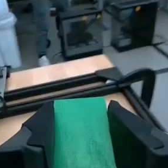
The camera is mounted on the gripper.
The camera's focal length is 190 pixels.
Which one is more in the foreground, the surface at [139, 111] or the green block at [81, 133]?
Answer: The green block at [81, 133].
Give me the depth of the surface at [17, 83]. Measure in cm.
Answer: 52.4 centimetres.
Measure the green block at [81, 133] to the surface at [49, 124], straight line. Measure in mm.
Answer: 21 millimetres.
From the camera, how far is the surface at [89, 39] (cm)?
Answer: 226.9 centimetres.
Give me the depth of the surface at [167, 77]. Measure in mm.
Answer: 1977 millimetres.
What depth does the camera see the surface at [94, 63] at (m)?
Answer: 0.588 metres.
